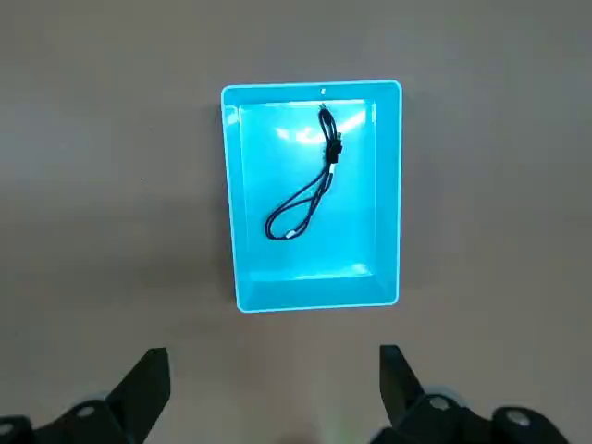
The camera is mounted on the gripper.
Checking: how far is point x=43, y=50 from point x=425, y=84 in cm?
59.7
How far away from the viewer does point x=128, y=322 sit in cm?
63.3
Guess how far point x=43, y=50 is from the lens. Report lengths in cm.
54.3
Pick the farther one: point x=137, y=391 or point x=432, y=169.
point x=432, y=169
I want to know how far point x=425, y=84 is from the camera. Report lengths in cm.
57.1
